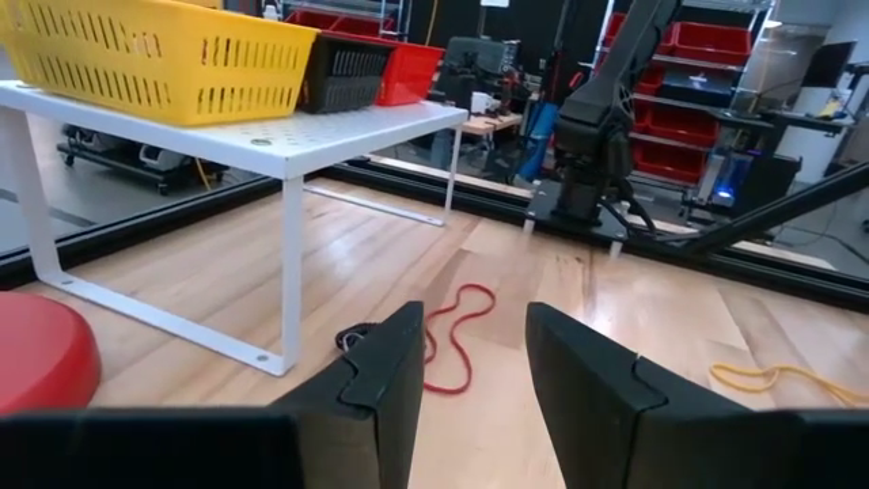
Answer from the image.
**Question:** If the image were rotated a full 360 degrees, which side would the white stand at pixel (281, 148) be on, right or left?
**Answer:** left

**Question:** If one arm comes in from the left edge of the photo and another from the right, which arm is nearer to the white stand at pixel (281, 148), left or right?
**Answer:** left

